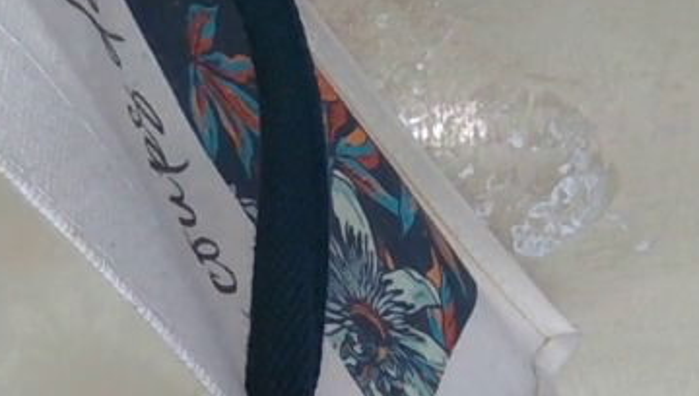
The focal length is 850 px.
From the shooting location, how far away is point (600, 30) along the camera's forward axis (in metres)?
0.394

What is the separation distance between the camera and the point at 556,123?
395 millimetres

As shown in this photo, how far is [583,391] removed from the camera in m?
0.401

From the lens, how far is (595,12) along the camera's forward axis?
1.293ft

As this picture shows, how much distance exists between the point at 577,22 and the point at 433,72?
6.7 centimetres

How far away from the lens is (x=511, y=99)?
1.294 ft

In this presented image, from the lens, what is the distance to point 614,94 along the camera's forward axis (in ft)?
1.299

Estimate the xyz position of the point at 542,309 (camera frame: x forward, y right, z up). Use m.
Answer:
(0.393, 0.088, -0.052)

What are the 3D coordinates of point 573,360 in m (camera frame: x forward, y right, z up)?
(0.401, 0.105, -0.077)

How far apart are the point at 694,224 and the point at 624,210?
0.108ft

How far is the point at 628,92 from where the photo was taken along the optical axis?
1.299 feet

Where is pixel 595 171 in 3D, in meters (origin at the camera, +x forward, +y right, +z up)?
(0.397, 0.111, 0.011)

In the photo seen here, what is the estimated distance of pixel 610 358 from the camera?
40.1 centimetres

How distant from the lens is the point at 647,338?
0.401 m
